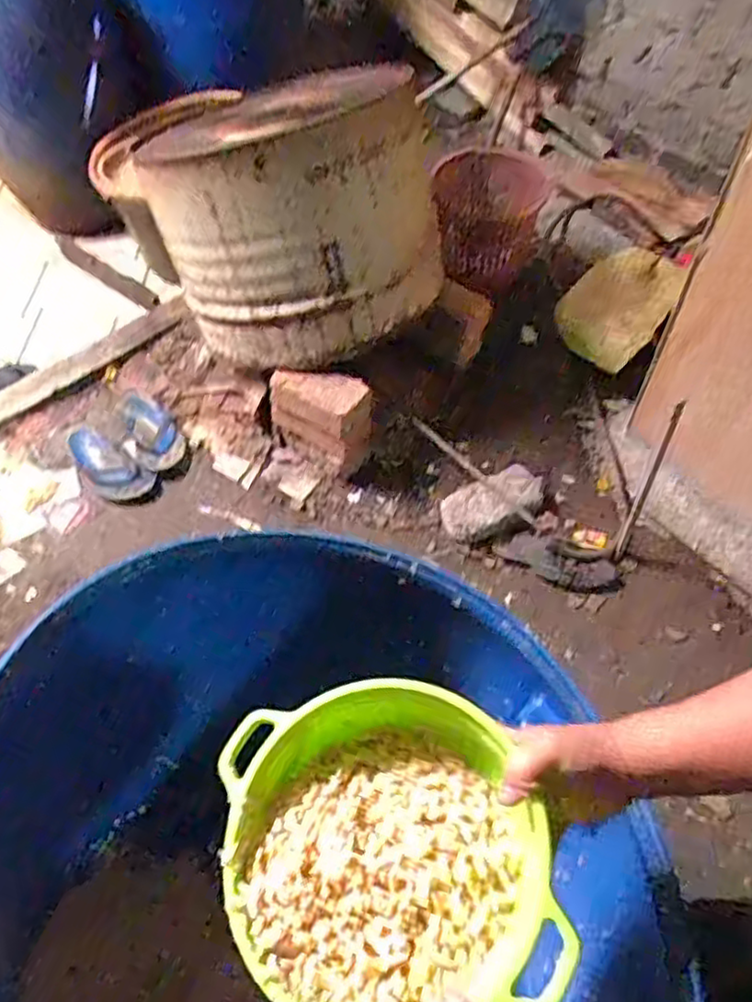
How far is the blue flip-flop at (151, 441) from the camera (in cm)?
164.2
